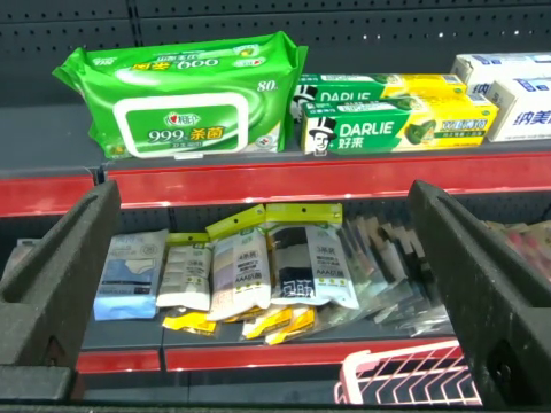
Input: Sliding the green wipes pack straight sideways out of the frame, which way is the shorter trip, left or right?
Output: left
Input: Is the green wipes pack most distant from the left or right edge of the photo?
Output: right
